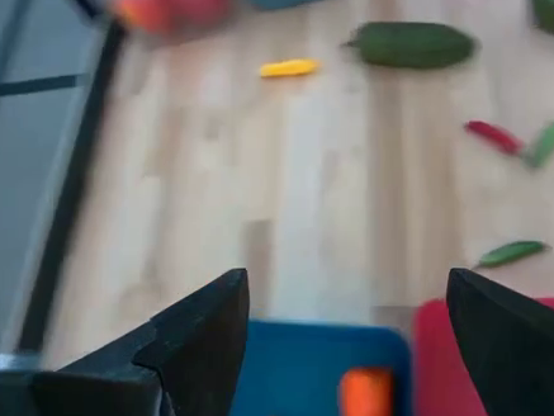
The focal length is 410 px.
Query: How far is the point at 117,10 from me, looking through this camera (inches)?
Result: About 19.9 inches.
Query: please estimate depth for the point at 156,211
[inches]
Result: About 17.6 inches.
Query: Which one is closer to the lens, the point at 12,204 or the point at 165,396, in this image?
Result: The point at 165,396.
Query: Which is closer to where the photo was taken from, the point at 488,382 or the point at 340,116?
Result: The point at 488,382.
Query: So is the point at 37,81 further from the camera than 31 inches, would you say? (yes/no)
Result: Yes.
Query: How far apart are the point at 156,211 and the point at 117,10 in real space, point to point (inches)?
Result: About 9.9 inches.
